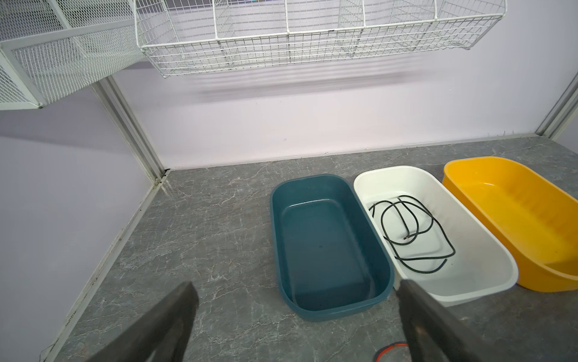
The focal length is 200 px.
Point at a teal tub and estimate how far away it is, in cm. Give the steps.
Position in the image: (325, 250)
Endpoints: (314, 176), (343, 316)
Span in pixels = sqrt((343 - 314)^2 + (316 - 176)^2) = 143 px
Real span ≈ 24.8 cm
Distance from the camera = focal length * real span / span in pixels = 200 * 24.8 / 143 = 34.7 cm
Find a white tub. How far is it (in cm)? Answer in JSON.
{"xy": [475, 244], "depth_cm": 32.9}
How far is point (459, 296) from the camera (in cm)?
25.1
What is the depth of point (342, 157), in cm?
58.6
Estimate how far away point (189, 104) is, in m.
0.530
